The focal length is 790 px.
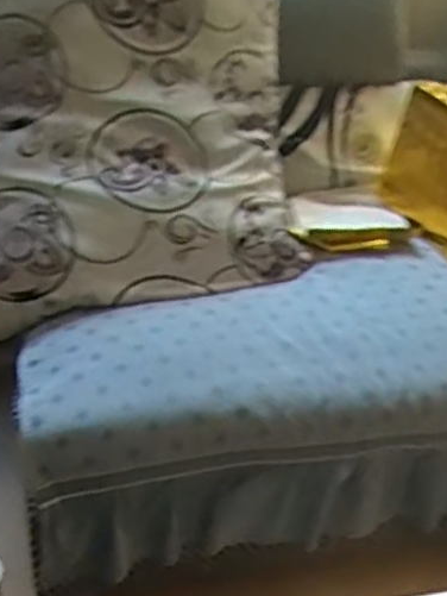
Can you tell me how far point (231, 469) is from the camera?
1103 millimetres

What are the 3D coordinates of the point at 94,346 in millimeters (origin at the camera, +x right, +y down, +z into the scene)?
(-191, 73, 1159)

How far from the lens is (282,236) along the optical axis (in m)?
1.383

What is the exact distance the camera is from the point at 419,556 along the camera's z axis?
124.3 centimetres

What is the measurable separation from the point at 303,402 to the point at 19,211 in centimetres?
56.0

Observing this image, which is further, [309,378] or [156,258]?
[156,258]

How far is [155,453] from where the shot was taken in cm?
107.1

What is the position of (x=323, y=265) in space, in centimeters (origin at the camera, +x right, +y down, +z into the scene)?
(17.2, -5.4, 136.1)

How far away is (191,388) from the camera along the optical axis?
3.565ft

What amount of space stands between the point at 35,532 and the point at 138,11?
2.808 ft

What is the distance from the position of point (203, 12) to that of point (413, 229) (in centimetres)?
52.6

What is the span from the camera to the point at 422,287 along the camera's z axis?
4.277ft

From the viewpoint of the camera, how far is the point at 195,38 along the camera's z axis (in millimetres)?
1386

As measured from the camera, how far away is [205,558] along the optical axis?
120.0 centimetres

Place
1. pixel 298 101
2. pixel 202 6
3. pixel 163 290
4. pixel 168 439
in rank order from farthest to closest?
pixel 298 101 → pixel 202 6 → pixel 163 290 → pixel 168 439

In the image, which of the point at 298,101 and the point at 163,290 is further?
the point at 298,101

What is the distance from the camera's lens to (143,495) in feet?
3.567

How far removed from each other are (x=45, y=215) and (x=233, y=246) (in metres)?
0.306

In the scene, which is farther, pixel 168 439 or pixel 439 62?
pixel 439 62

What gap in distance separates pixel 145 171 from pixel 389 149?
0.575 m

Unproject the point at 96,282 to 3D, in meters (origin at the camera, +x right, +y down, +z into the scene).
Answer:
(-0.202, -0.024, 1.254)

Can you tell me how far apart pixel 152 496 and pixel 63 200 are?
481 mm

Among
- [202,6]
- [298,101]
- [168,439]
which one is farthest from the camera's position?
[298,101]
